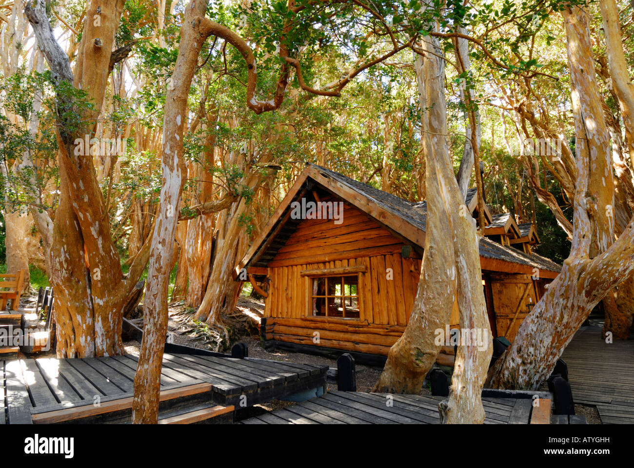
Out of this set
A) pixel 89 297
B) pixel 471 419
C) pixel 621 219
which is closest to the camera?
pixel 471 419

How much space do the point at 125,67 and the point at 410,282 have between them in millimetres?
23224

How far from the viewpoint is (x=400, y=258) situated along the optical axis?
7.46 m

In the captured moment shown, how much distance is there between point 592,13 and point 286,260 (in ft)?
44.8

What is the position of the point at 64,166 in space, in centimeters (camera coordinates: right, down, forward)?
(-438, -116, 573)

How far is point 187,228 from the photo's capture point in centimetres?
1488

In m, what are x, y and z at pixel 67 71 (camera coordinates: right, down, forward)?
(-4.60, -2.99, 6.07)

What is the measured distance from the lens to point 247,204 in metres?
10.7

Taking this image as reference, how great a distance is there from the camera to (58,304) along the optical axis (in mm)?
6031

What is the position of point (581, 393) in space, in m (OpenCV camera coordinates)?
(4.77, 2.88, 5.95)

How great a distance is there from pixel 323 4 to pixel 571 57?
6.37 m

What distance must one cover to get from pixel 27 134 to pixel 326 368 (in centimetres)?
770

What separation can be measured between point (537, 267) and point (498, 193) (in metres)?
17.9

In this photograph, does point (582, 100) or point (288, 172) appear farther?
point (288, 172)

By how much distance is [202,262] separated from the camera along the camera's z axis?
13508 mm

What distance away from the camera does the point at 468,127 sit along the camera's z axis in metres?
7.44

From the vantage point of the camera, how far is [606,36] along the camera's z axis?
759 cm

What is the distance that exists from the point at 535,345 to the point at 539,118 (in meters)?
13.3

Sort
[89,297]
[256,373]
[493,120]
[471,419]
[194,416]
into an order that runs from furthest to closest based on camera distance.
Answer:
[493,120], [89,297], [256,373], [194,416], [471,419]

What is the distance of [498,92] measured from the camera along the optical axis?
13.5 metres

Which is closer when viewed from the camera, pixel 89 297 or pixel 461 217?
pixel 461 217

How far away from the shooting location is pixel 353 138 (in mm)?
19578

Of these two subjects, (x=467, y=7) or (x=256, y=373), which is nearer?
(x=467, y=7)
